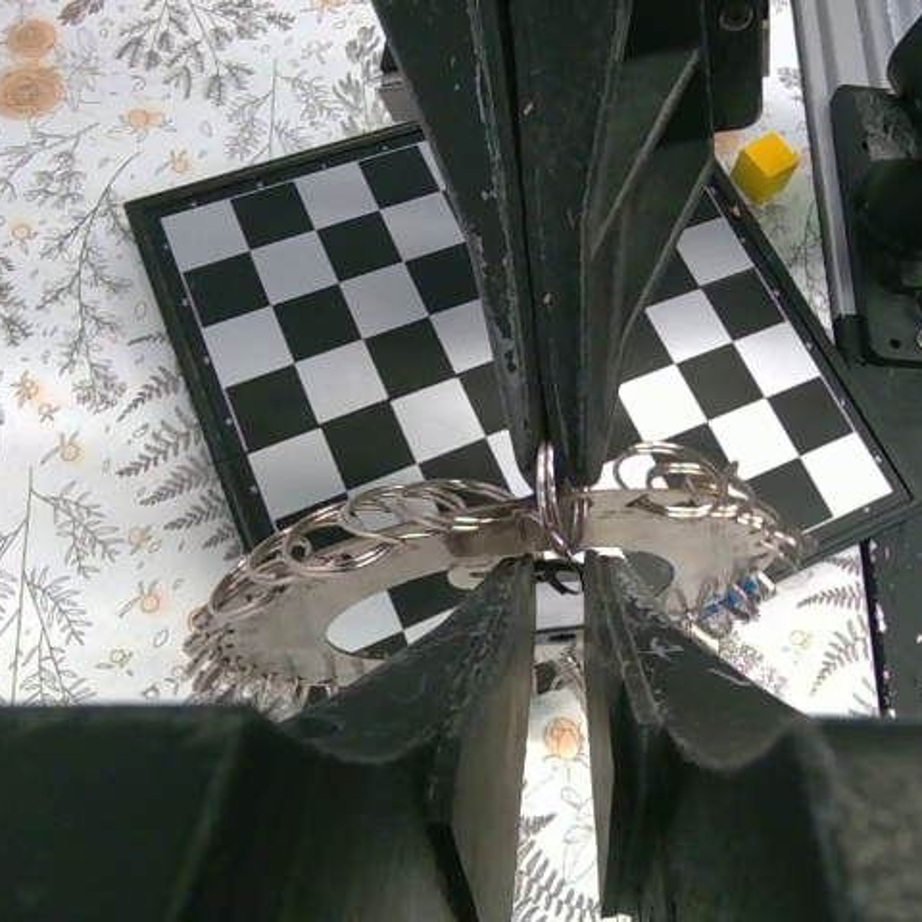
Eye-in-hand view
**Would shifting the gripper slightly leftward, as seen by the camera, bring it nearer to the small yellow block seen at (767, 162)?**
no

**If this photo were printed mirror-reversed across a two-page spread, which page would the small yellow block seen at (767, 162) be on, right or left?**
left

